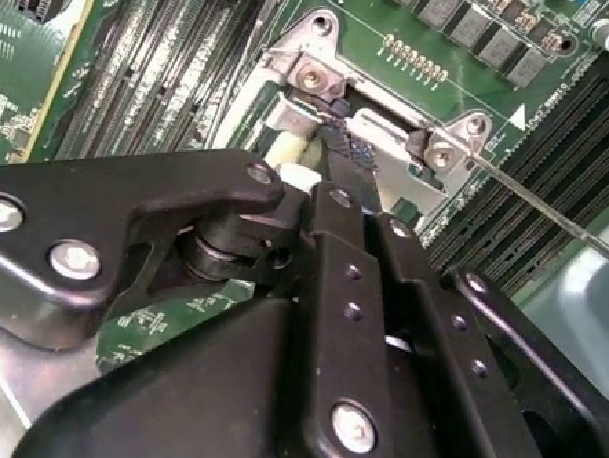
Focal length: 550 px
[request] is point (x=586, y=286) closer than 10 centimetres to the camera
(Y/N)
[reply] N
[request] How far is point (x=589, y=174) from me, looking through this camera (cm)?
[reply] 17.1 centimetres
[request] Would you say point (x=481, y=451) is behind point (x=214, y=25), depth-wise, from the camera's view? (Y/N)
[reply] N
[request] Point (x=600, y=185) closer than point (x=487, y=324)? (Y/N)
[reply] N
[request] From the camera, how far is point (x=298, y=355) (cm)?
[reply] 7.4 centimetres
